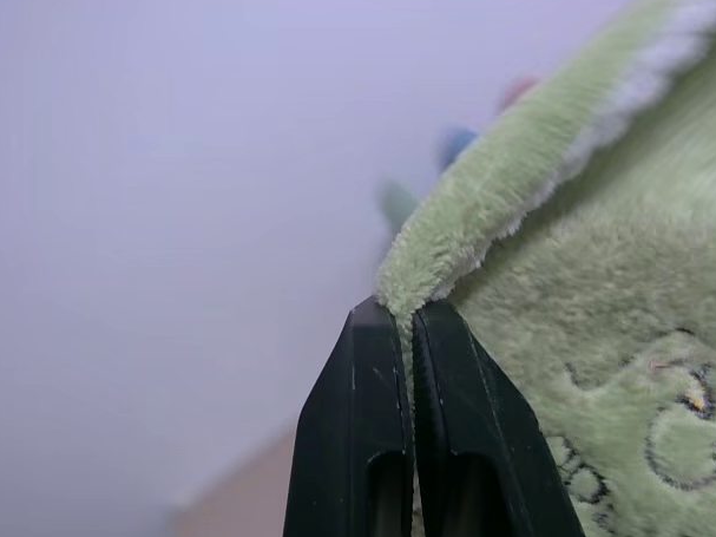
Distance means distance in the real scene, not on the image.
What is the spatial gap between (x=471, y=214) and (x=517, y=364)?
0.117 ft

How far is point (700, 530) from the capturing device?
0.089m

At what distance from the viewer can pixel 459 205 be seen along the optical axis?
0.085 m

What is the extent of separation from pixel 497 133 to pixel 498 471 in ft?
0.184

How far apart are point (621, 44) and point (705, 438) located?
0.077m

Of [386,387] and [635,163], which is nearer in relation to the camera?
[386,387]

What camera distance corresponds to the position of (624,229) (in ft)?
0.310

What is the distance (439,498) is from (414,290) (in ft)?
0.114

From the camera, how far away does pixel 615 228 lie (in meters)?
0.095

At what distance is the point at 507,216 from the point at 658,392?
50mm

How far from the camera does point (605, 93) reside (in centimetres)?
7.8

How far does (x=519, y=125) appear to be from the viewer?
8.2cm

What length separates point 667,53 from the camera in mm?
78

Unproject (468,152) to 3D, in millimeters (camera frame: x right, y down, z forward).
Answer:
(20, -21, 86)

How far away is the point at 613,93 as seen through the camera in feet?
0.255

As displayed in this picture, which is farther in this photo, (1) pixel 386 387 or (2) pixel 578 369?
(2) pixel 578 369

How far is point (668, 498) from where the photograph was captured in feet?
0.299

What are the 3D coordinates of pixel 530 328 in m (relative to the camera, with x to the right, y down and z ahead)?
(0.036, 0.013, 0.099)

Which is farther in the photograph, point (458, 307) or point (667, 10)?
point (458, 307)

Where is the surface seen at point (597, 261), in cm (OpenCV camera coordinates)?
(4.9, -0.1, 9.5)
